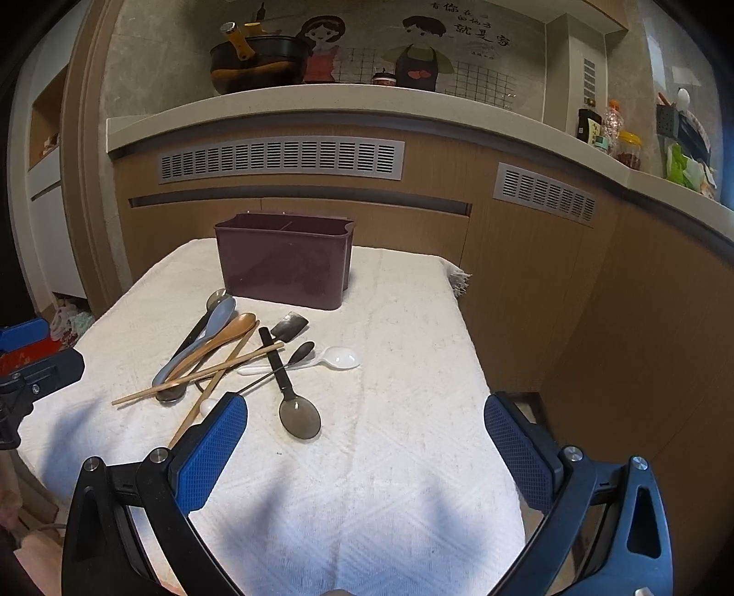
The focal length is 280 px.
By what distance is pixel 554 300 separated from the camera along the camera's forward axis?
61.5cm

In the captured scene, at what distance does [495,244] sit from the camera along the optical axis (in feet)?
1.83

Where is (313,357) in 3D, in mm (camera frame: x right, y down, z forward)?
(-56, 50, 297)

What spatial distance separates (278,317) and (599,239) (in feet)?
2.42

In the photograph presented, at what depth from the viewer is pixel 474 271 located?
59.7 cm

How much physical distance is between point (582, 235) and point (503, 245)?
227 mm

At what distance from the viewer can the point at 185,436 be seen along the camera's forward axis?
74 millimetres

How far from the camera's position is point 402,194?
1.736 ft

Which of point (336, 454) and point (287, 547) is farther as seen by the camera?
point (336, 454)

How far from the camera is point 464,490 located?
7.09 inches

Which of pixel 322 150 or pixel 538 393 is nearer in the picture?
pixel 322 150

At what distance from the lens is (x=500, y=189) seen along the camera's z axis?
1.620 feet

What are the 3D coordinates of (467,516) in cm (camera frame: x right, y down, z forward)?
(7.6, 15.4, 16.0)

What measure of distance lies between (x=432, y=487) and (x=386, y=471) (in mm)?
39

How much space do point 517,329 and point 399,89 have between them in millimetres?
627

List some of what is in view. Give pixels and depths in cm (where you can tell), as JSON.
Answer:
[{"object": "white spoon", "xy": [340, 357], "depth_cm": 29.1}, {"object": "cloth", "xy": [390, 481], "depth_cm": 18.8}, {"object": "dark metal spoon", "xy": [297, 412], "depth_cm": 22.5}, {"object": "wall", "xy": [481, 36]}]

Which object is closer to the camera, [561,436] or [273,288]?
[273,288]

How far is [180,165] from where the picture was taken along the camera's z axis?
496mm
